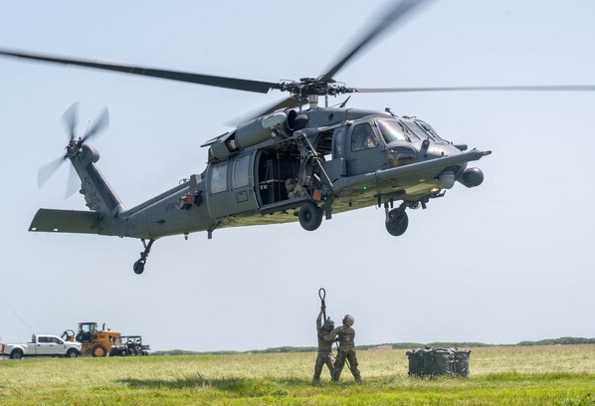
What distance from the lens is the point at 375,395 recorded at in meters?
17.0

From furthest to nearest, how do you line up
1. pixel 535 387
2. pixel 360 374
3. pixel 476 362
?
pixel 476 362, pixel 360 374, pixel 535 387

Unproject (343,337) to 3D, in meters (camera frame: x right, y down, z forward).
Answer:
(1.03, 3.01, 20.67)

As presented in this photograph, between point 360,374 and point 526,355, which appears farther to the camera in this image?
point 526,355

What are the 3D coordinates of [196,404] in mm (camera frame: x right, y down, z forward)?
(-1852, 3695, 16995)

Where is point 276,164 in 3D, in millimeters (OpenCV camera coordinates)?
(-565, -1012, 24386)

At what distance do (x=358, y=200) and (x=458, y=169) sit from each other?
112 inches

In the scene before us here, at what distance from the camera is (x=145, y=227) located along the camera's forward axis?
2814cm

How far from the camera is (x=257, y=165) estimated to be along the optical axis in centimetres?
2405

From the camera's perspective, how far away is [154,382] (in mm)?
21966

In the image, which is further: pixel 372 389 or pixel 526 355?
pixel 526 355

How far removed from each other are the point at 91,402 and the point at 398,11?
970cm

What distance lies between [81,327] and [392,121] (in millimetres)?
34505

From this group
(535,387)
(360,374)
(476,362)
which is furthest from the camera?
(476,362)

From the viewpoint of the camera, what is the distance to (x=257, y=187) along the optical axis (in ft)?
79.0

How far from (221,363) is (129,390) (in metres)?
10.1

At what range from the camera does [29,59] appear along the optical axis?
67.2 feet

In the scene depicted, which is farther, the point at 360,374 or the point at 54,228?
the point at 54,228

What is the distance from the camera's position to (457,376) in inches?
827

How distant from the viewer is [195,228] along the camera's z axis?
2647 cm

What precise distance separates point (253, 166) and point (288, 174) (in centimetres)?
108

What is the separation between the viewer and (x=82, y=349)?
166ft

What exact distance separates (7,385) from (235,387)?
6.14m
